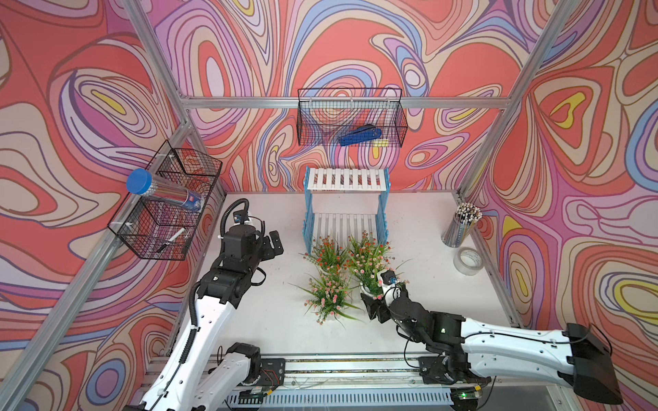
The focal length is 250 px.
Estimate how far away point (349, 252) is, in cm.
85.9
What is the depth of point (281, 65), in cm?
84.1
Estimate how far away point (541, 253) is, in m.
0.80
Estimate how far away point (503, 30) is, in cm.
76.9
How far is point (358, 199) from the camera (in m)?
1.19
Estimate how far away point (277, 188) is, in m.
1.24
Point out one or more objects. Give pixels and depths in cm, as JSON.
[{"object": "blue white wooden rack", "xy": [334, 209], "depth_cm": 113.5}, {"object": "clear cup of pencils", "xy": [466, 214], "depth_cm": 90.0}, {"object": "blue capped pencil tube", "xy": [159, 189], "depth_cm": 66.3}, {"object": "clear tape roll", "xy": [468, 260], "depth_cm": 98.5}]
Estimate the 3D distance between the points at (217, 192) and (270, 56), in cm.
66.9
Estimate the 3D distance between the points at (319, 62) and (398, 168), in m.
0.56
